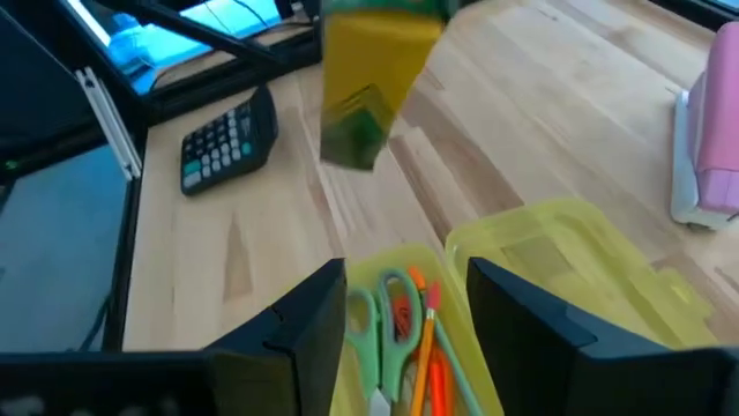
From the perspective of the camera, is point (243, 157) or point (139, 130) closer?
point (243, 157)

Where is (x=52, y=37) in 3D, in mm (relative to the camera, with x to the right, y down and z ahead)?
(-400, -212, 457)

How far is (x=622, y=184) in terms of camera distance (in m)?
0.347

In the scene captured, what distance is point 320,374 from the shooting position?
2.96 inches

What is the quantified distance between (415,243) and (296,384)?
11.74 inches

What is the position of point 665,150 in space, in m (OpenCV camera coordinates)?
(0.280, -0.057, 0.359)

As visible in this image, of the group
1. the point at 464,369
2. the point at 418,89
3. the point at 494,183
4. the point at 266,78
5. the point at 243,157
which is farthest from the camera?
the point at 266,78

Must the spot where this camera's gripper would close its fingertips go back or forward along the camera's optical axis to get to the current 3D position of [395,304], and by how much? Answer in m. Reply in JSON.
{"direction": "forward", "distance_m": 0.207}

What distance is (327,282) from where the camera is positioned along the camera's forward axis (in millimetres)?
87

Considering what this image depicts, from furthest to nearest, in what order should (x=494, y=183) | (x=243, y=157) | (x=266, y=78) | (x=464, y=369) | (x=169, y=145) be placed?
(x=266, y=78) → (x=169, y=145) → (x=243, y=157) → (x=494, y=183) → (x=464, y=369)

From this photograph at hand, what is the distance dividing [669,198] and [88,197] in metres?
0.673

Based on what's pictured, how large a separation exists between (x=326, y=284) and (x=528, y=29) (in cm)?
56.6

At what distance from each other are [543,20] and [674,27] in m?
0.157

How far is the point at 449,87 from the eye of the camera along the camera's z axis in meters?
0.483

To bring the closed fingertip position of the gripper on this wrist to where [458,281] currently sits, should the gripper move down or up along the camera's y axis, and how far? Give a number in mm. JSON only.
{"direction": "down", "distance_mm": 43}

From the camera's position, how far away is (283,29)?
0.667 meters

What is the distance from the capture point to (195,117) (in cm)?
56.5

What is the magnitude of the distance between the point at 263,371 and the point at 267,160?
0.431m

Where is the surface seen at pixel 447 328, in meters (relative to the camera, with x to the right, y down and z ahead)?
(0.057, 0.096, 0.300)

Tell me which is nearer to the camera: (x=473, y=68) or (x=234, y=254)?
(x=234, y=254)

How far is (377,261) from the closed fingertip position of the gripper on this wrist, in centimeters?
24.0

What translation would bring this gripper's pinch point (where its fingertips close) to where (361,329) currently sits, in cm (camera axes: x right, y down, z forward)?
(-2.3, 8.2, 20.2)

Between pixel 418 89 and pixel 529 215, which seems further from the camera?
pixel 418 89

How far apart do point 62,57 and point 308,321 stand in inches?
23.83

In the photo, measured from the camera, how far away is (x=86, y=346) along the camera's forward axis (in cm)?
35.5

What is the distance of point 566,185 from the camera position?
1.177 feet

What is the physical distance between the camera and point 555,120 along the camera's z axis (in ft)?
1.348
